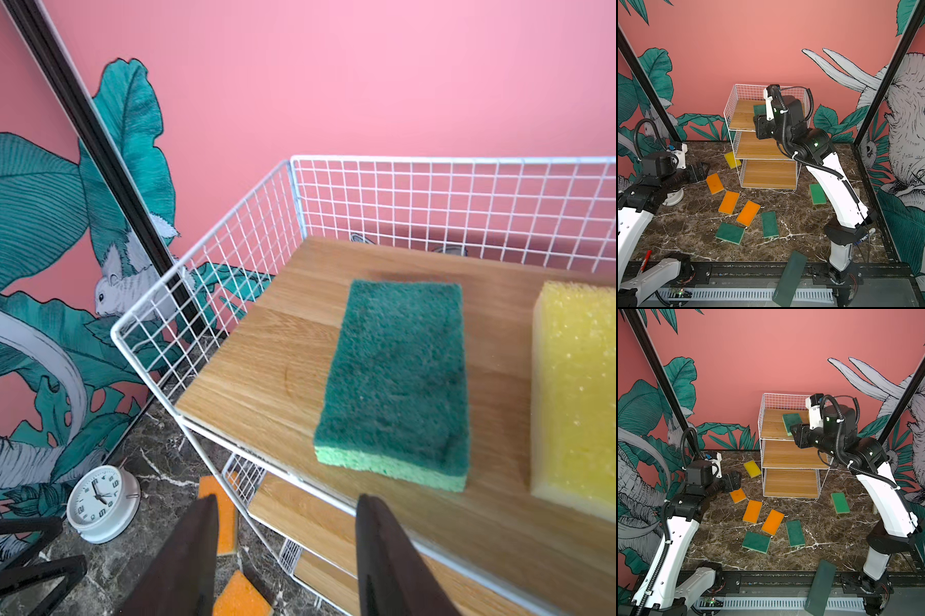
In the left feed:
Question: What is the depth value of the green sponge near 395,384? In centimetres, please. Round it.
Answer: It's roughly 18 centimetres from the lens.

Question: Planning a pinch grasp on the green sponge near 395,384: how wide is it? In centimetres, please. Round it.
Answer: Probably around 7 centimetres.

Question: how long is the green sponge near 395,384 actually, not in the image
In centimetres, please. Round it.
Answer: About 11 centimetres, I think.

